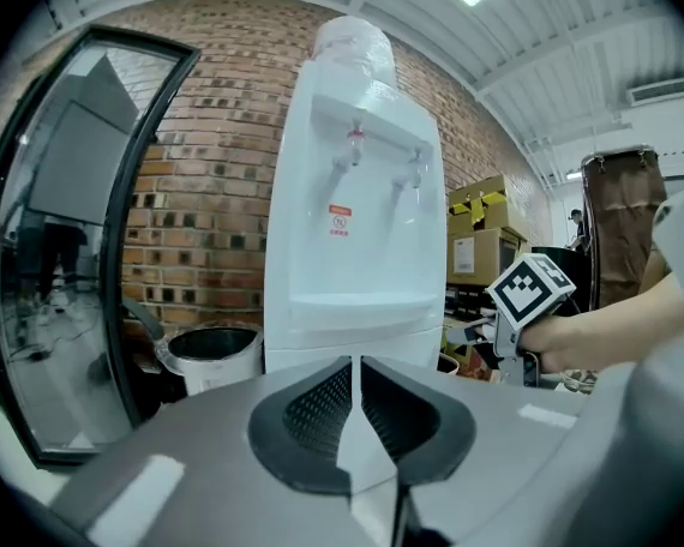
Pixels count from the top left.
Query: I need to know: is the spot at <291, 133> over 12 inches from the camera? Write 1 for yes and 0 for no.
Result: 0
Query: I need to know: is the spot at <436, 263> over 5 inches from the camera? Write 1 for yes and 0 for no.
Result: 1
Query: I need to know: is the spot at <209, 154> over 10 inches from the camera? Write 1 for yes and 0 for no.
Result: 1
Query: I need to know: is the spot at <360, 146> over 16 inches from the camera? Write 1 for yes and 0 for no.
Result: 0
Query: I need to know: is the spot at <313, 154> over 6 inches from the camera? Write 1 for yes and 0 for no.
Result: 1
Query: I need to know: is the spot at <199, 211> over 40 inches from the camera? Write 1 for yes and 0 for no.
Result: 0
